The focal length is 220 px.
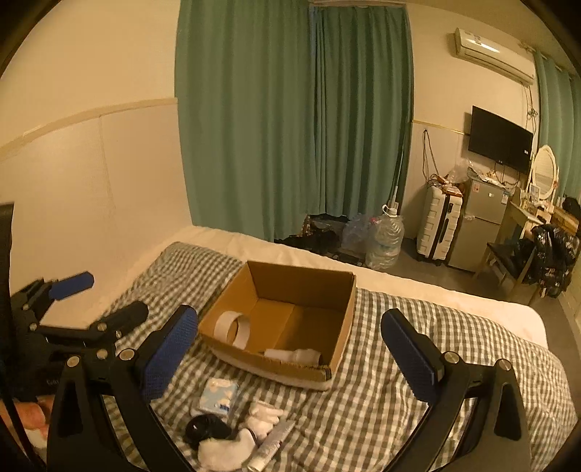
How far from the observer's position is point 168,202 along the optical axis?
0.813m

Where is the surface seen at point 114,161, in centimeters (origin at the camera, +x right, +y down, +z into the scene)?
(-56.2, -26.6, 51.5)

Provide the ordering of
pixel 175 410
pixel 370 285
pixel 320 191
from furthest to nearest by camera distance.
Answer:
1. pixel 320 191
2. pixel 370 285
3. pixel 175 410

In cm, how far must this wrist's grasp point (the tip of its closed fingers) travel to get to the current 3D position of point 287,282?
34.2

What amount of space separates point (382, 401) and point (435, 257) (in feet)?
6.126

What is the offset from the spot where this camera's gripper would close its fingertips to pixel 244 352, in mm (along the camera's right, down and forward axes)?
(-68, 119, 162)

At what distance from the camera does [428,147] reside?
1697 mm

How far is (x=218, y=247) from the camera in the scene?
802mm

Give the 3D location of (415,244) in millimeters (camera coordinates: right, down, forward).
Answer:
(1298, 8, 2069)

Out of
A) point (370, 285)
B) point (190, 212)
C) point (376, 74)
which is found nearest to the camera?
point (370, 285)

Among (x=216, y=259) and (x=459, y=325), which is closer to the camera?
(x=459, y=325)

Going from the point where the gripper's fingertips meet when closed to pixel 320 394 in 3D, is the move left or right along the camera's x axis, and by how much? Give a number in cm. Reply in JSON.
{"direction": "right", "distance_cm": 5.1}

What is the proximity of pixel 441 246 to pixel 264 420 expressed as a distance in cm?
197.5

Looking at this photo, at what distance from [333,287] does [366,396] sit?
226 millimetres

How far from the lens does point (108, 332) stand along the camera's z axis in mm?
70

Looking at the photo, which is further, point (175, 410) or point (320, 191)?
point (320, 191)

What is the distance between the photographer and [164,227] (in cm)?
82.4

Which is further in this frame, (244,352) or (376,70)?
(376,70)

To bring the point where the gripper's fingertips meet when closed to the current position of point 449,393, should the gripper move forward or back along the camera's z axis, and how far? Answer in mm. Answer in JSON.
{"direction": "back", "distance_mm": 83}

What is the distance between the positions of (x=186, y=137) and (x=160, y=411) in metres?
0.954

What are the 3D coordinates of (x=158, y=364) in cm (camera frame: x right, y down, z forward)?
(-4.9, 4.5, 6.4)

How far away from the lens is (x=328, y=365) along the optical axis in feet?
0.853

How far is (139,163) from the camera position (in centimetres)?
62.3

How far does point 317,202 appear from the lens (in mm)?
2083

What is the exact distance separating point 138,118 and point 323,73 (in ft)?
4.788

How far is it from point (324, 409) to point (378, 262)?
5.350 ft

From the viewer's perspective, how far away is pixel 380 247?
5.627 ft
